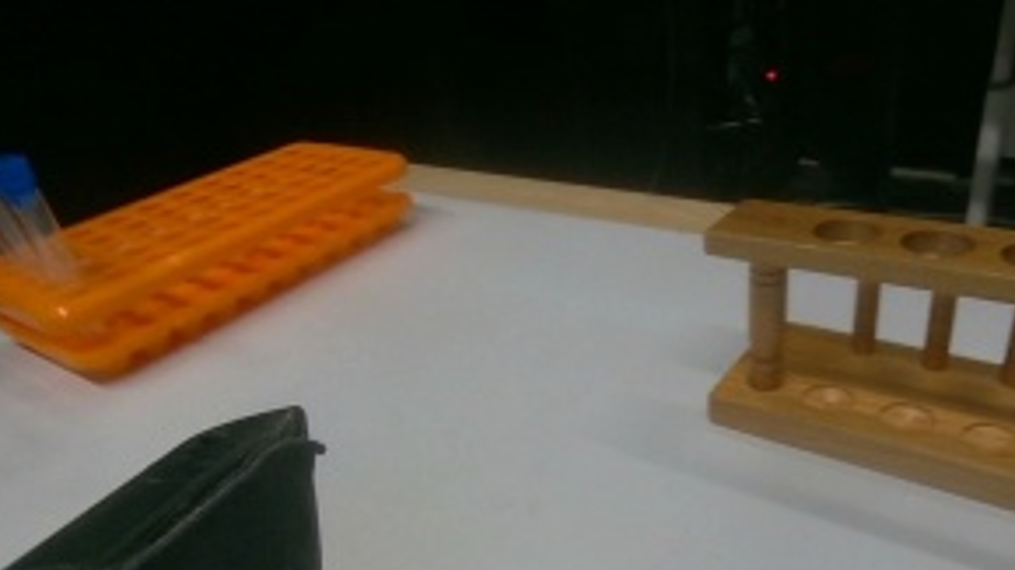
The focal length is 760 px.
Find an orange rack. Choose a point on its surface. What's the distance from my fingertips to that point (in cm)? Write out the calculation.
Where the fingertips would meet: pixel (667, 452), depth ~ 11.2 cm
Orange rack: pixel (197, 250), depth ~ 42.0 cm
Forward = object depth - fingertip depth = 42.0 - 11.2 = 30.8 cm
Right of the fingertips ~ -23.6 cm
Down from the fingertips ~ -9.0 cm
Distance = sqrt(forward**2 + right**2 + down**2) = sqrt(30.8**2 + (-23.6)**2 + (-9.0)**2) = 39.8 cm
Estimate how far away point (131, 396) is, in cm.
38.6
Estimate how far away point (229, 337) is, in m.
0.429
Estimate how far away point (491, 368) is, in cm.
37.2
